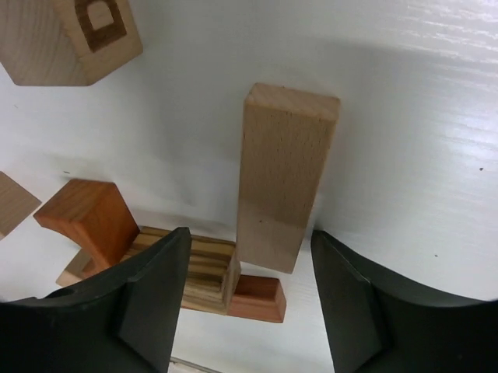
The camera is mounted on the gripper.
- left/right shift for the light tan wooden block located at (x=289, y=123) (centimetres; count right as positive): 1.4
